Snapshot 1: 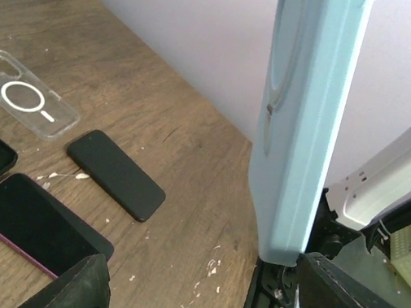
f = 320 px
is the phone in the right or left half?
left
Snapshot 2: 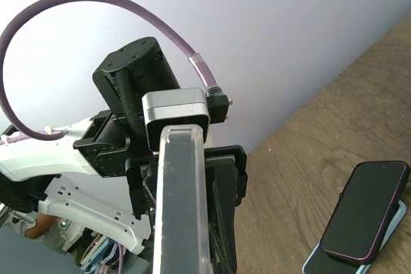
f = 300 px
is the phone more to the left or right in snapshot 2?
right
